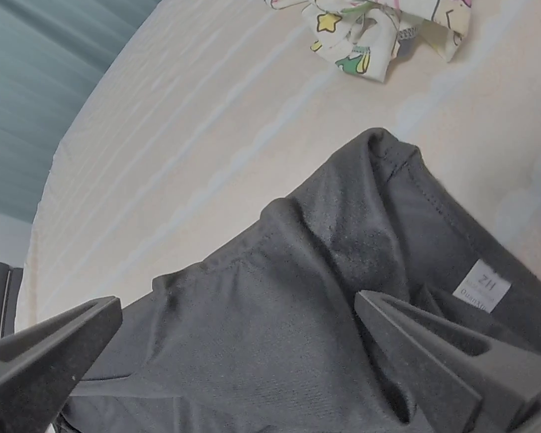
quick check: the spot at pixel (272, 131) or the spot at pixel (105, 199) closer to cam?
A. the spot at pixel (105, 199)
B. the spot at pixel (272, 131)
B

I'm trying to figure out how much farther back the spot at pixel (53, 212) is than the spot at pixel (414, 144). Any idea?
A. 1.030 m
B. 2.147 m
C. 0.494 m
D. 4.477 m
C

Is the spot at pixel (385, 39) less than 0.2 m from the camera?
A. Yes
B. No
A

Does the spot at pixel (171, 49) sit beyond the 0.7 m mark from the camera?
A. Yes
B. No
B

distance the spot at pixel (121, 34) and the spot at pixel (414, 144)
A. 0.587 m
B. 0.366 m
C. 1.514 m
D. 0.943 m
C

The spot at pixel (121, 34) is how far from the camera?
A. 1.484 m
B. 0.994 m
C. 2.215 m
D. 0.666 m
B

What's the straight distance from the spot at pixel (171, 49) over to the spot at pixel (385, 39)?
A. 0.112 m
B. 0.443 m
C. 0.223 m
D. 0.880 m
B

